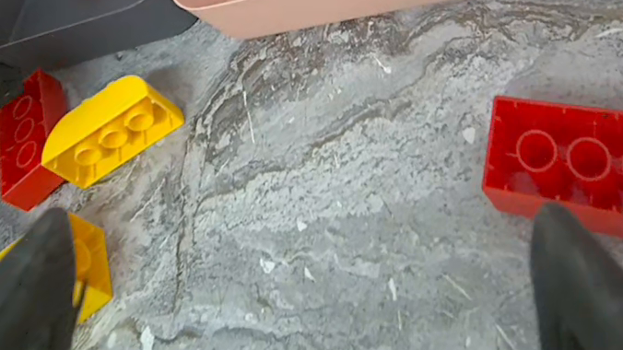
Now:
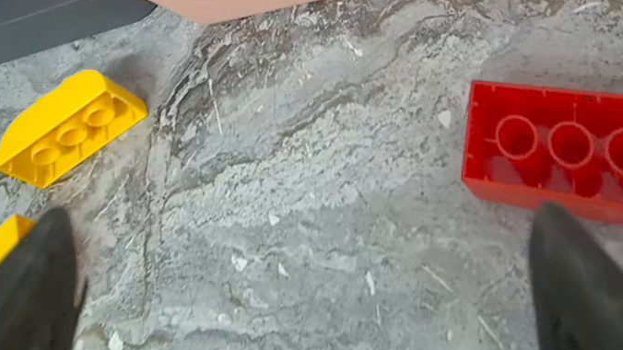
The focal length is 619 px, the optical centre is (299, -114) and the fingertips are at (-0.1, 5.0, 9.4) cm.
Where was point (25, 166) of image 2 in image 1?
[68, 165]
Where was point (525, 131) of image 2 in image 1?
[545, 145]
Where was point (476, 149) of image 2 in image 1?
[497, 162]
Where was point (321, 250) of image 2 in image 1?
[346, 256]
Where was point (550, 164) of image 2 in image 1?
[569, 179]
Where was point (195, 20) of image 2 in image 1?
[233, 35]
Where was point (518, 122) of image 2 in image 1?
[538, 136]
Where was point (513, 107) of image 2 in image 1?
[534, 122]
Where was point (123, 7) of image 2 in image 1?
[165, 20]
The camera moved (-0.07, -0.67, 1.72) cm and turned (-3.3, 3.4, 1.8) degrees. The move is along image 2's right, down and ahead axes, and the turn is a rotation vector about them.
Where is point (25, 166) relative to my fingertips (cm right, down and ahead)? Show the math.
Match in image 1: (68, 165)
Lens distortion: small
Corrected for the turn = (68, 165) rotated by (3.3, -3.4, -1.8) degrees = (40, 137)
Parallax in y = 137 - 166 = -29 px
Pixels from centre = 137 - (-114) = 251 px
Depth = (focal length * move down - pixels from centre * move ahead) / parallax = (619 * (-0.67) - 251 * 1.72) / (-29) = (-414.73 - 431.72) / (-29) = -846.45 / (-29) = 29.2 cm
Right of the camera ≈ -12.9 cm
Down from the camera ≈ 12.4 cm
From the fingertips = (right, down, depth) - fingertips = (-12.9, 12.4, 29.2) - (-0.1, 5.0, 9.4) = (-12.8, 7.4, 19.8) cm
Is that point where the fingertips would close? no
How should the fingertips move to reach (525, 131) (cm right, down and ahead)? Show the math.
Match in image 1: (545, 145)
Lens distortion: small
Corrected for the turn = (545, 145) rotated by (3.3, -3.4, -1.8) degrees = (506, 92)
Parallax in y = 92 - 131 = -39 px
Pixels from centre = 92 - (-114) = 206 px
Depth = (focal length * move down - pixels from centre * move ahead) / parallax = (619 * (-0.67) - 206 * 1.72) / (-39) = (-414.73 - 354.32) / (-39) = -769.05 / (-39) = 19.7 cm
Right of the camera ≈ 7.2 cm
Down from the camera ≈ 7.3 cm
From the fingertips = (right, down, depth) - fingertips = (7.2, 7.3, 19.7) - (-0.1, 5.0, 9.4) = (7.3, 2.3, 10.3) cm
Is that point where the fingertips would close? no
